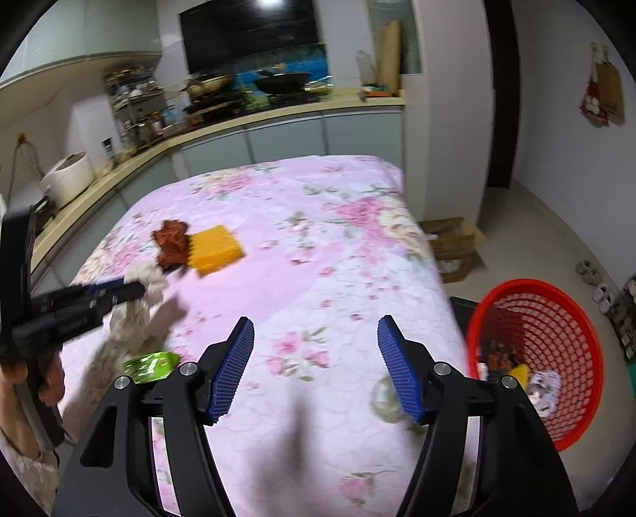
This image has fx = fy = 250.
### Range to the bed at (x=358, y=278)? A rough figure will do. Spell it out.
Two hundred thirty-seven millimetres.

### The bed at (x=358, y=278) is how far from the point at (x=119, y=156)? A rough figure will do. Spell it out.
One thousand four hundred forty-eight millimetres.

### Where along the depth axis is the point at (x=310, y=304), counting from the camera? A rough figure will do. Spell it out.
Two hundred twenty-two millimetres.

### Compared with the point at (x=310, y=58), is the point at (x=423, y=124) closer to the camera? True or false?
True.

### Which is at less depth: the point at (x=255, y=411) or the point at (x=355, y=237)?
The point at (x=255, y=411).

